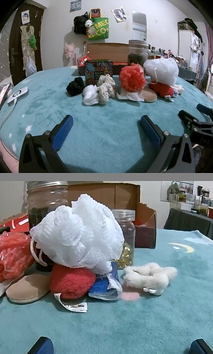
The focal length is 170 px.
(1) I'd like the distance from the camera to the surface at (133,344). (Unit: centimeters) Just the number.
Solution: 10.6
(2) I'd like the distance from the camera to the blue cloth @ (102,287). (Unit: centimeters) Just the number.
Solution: 15.5
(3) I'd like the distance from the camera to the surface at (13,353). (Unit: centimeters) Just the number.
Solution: 9.6
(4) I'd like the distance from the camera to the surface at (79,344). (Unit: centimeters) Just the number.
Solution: 10.8
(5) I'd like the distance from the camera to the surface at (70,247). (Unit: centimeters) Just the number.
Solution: 13.4
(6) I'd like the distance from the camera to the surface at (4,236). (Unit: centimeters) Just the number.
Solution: 15.8
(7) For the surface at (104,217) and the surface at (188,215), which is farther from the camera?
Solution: surface at (188,215)
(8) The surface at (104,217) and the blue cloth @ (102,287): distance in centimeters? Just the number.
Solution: 6.4
